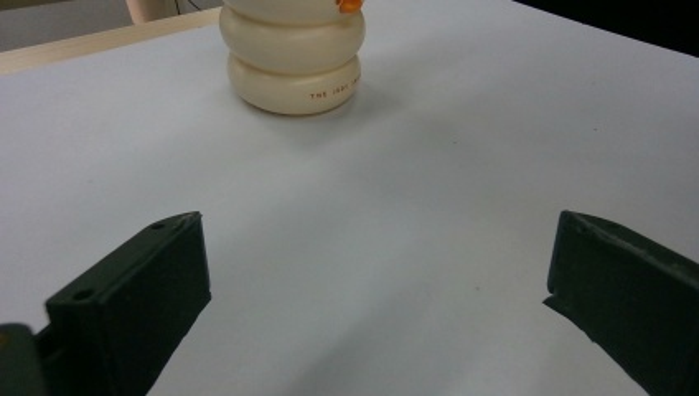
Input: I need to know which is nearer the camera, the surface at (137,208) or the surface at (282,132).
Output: the surface at (137,208)
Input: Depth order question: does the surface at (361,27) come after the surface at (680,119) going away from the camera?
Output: no
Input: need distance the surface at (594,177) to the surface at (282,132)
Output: 223 millimeters
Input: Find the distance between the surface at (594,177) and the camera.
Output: 249 millimeters
